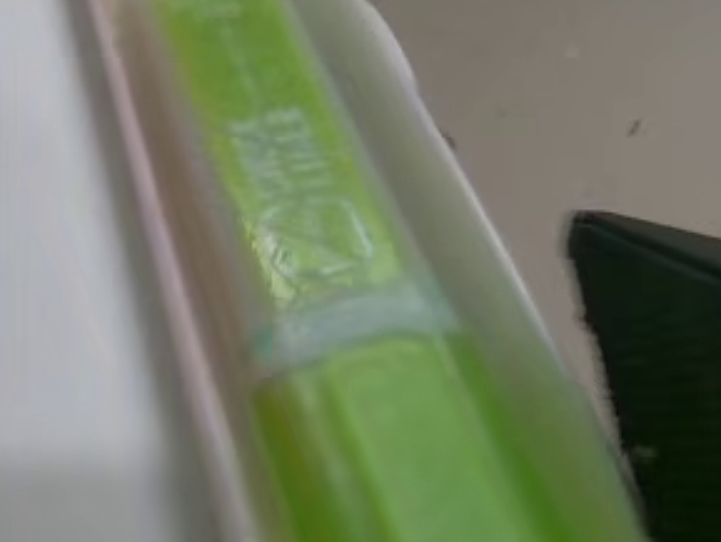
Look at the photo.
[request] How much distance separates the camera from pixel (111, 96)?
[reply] ~134 millimetres.
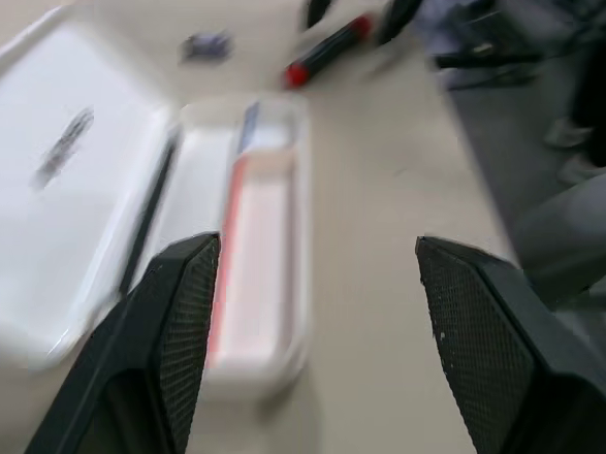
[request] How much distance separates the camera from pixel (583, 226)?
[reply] ~411 millimetres.
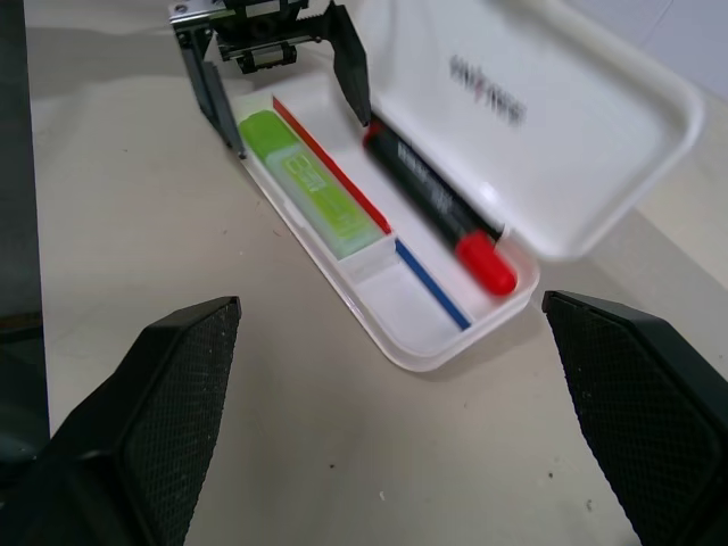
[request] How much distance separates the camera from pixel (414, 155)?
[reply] ~253 millimetres.
